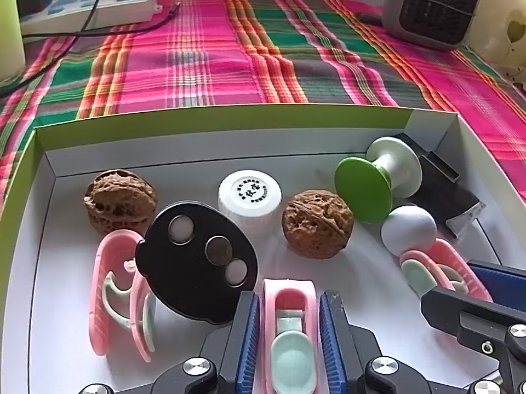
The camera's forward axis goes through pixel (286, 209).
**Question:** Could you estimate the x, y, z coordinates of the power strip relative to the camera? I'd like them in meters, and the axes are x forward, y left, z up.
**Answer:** (0.265, 0.165, 0.214)

